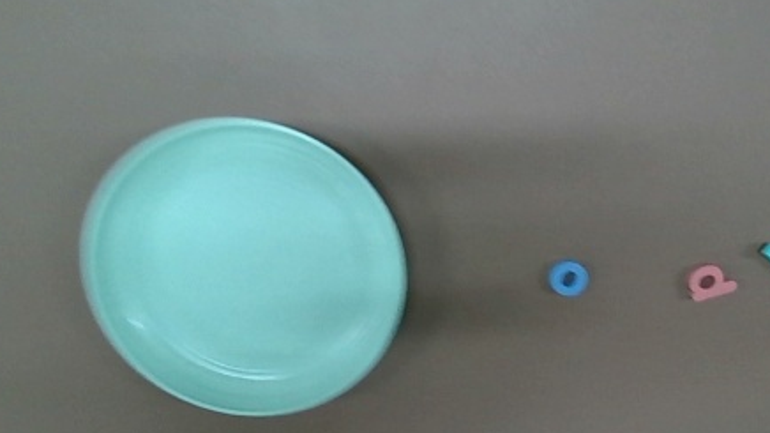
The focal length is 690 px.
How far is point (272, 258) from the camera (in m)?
0.452
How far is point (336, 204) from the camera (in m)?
0.442
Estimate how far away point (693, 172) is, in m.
0.460
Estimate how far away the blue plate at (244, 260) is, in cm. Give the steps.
Real size ≈ 20.0 cm
Edges: (82, 266), (405, 266)
Apparent size = 405 − 82 = 323 px
Depth = focal length × real size / apparent size = 690 × 20.0 / 323 = 42.7 cm
